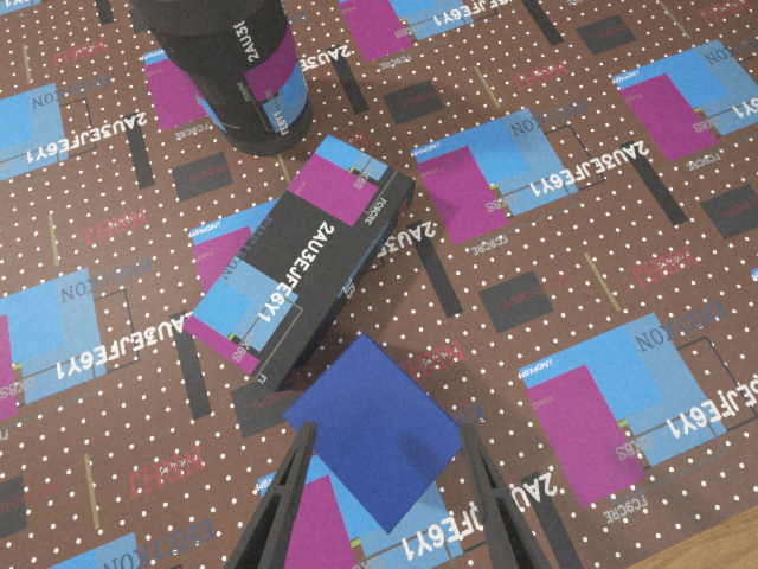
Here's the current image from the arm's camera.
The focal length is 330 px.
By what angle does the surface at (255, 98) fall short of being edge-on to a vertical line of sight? 0 deg.
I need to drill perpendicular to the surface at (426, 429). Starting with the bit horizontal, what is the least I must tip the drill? 90 deg.
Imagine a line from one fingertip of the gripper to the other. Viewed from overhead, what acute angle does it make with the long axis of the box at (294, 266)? 58 deg.
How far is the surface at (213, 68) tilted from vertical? 0 deg.
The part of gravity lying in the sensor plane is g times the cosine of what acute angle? 76 deg.
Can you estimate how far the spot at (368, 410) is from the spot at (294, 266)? 3 inches.
